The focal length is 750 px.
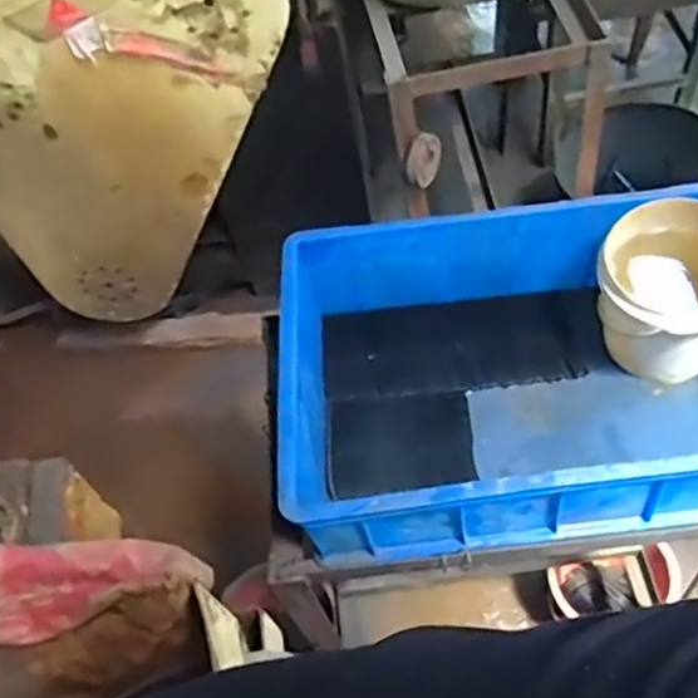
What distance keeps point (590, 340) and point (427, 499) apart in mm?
348

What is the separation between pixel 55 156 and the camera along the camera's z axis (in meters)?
1.268

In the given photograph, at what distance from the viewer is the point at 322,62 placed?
1.293 m

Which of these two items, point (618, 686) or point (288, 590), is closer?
point (618, 686)

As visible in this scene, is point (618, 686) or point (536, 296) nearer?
point (618, 686)

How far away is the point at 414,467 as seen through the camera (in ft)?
2.733

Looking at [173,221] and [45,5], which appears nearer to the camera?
[45,5]

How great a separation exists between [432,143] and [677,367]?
0.654 meters

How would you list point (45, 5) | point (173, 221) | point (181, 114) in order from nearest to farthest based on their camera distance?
point (45, 5), point (181, 114), point (173, 221)

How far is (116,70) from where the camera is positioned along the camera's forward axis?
3.757 ft

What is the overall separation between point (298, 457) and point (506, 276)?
1.179 feet

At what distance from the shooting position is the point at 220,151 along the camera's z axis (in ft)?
4.207

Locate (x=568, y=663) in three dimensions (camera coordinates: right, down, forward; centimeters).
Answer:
(5.9, 8.4, 18.9)

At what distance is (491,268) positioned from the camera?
891mm

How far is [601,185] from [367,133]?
1.968ft

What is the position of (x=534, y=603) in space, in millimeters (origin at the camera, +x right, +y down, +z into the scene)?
(331, 454, 1275)

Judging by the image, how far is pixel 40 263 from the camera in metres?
1.471

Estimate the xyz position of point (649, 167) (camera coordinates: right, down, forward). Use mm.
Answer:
(724, -433, 1761)

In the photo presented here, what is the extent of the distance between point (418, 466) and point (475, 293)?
23.2 cm

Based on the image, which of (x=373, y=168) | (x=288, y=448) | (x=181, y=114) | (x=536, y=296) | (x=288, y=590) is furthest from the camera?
(x=373, y=168)

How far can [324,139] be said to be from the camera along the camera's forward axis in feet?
4.552

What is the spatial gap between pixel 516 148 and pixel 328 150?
760 millimetres

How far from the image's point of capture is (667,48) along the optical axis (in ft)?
6.552
